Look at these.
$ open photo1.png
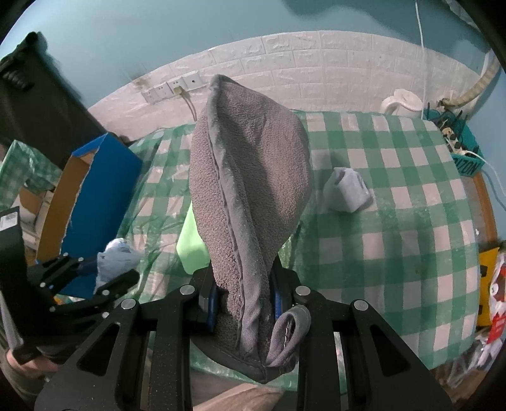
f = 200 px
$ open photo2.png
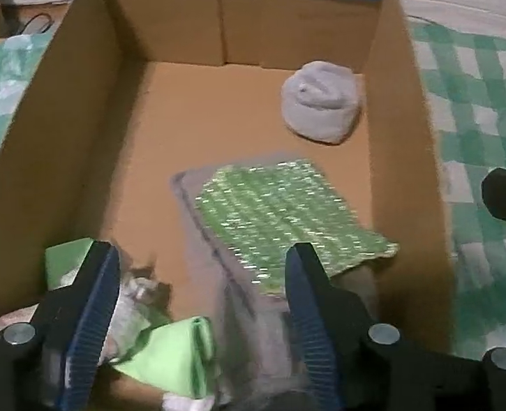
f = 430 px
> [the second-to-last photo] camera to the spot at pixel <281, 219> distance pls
Approximately 11.4 centimeters.
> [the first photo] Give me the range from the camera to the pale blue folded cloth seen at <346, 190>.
Approximately 21.5 centimeters.
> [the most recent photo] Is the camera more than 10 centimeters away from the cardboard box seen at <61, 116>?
Yes.
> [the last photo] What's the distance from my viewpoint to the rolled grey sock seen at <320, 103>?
Approximately 30.0 centimeters.
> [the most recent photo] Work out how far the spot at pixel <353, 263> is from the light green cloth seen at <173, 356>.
Approximately 10.1 centimeters.
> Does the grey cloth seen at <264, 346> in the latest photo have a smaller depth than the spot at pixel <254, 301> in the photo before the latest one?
No.
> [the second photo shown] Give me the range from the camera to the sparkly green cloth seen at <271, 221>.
Approximately 23.1 centimeters.
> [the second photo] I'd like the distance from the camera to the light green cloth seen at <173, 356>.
Approximately 20.9 centimeters.
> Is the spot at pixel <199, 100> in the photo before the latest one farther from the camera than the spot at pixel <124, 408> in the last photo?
Yes.
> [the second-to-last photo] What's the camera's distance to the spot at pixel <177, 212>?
Approximately 30.6 centimeters.
